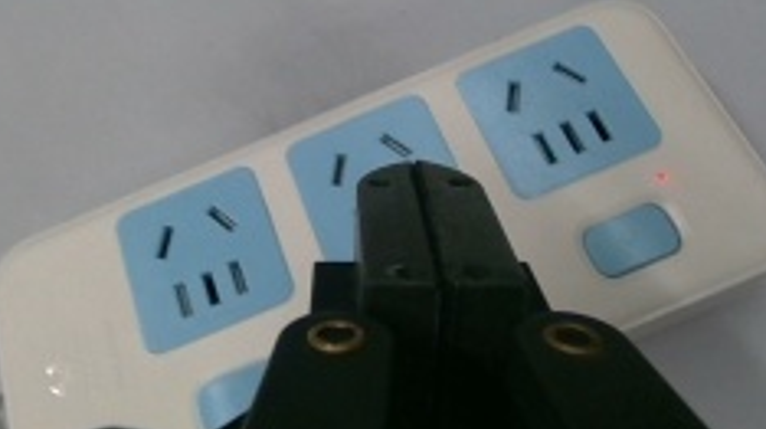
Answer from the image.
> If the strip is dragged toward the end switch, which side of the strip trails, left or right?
left
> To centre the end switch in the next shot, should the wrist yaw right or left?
right
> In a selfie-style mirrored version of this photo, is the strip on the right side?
yes
